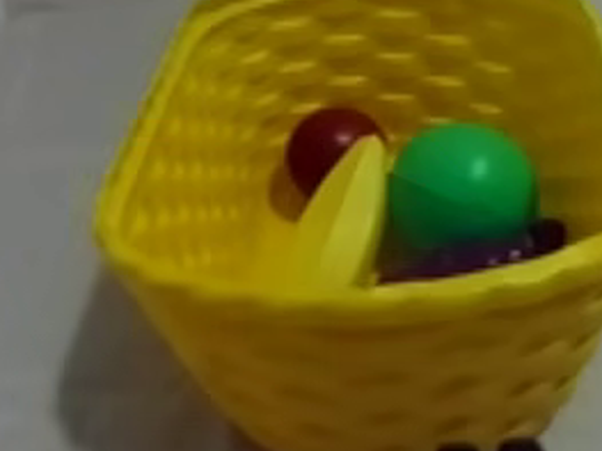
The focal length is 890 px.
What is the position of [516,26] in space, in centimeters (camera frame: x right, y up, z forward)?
(10.1, 9.6, 41.0)

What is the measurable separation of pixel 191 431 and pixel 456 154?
160 mm

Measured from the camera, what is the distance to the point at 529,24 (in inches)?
15.94

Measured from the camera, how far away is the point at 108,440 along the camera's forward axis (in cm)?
35.8

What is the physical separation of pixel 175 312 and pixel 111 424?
0.117 metres

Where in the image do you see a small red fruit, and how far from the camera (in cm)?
(326, 147), 40.8 cm

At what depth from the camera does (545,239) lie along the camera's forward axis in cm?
36.6

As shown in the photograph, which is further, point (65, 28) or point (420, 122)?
point (65, 28)

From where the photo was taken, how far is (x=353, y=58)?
1.459 feet

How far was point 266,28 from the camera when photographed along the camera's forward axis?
16.76 inches

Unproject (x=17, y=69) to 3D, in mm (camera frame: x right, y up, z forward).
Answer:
(-214, 114, 630)

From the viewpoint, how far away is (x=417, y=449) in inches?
11.68

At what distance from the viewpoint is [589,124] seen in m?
0.349

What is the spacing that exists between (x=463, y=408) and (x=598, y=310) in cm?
5.5

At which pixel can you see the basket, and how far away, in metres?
(383,381), 0.268 metres

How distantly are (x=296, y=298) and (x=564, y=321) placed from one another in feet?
0.279

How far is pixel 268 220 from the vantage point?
0.438 meters

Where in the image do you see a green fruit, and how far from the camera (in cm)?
(465, 186), 36.6 cm

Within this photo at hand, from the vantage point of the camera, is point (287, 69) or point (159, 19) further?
point (159, 19)

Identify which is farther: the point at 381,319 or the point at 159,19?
the point at 159,19
